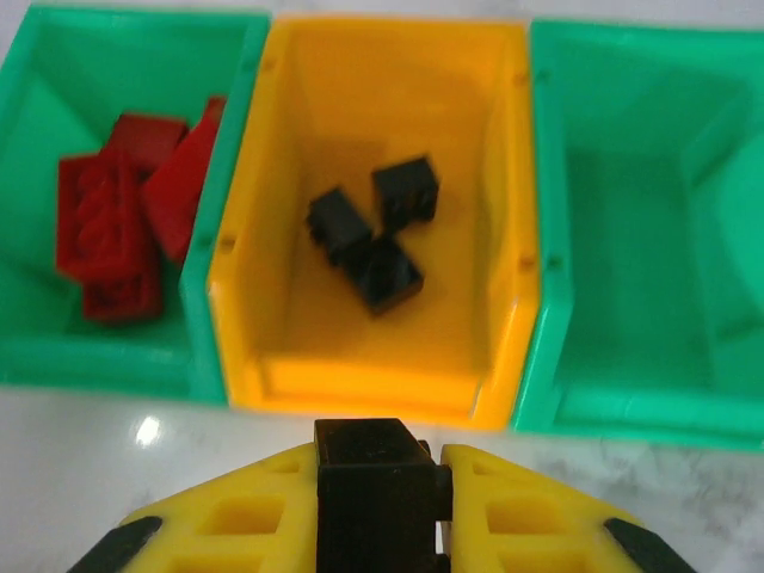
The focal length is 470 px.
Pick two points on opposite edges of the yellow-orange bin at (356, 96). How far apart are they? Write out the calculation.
True span ≈ 12.0 cm
Edges: (227, 204), (536, 229)
Span in pixels = √((536 − 227)² + (229 − 204)²) = 310 px
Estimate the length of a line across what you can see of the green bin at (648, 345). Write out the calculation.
True span ≈ 18.1 cm
Edges: (638, 437), (657, 29)
Span in pixels = √((657 − 638)² + (437 − 29)²) = 408 px
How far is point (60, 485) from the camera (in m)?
0.225
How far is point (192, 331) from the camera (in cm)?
18.5
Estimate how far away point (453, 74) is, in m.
0.236
